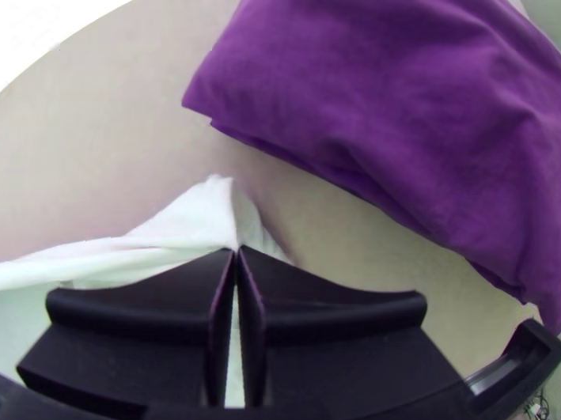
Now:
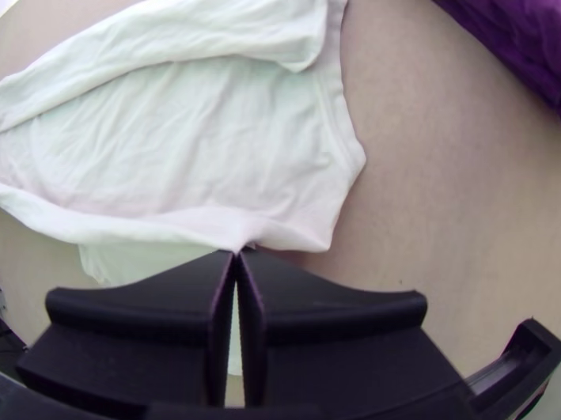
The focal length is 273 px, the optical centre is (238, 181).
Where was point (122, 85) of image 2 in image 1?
hidden
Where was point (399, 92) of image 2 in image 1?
hidden
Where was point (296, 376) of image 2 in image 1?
on the gripper
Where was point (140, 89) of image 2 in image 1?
hidden
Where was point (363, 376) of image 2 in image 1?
on the gripper
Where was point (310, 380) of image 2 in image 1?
on the gripper
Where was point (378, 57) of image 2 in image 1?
hidden
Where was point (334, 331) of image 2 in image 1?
on the gripper
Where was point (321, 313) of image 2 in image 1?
on the gripper
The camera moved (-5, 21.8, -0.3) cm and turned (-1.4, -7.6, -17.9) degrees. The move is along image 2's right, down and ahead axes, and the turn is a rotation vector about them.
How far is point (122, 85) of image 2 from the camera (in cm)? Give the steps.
In image 1: hidden, so can't triangulate
Depth by eye: about 24.1 cm
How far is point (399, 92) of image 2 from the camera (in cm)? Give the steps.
In image 1: hidden, so can't triangulate
Depth by eye: about 16.8 cm
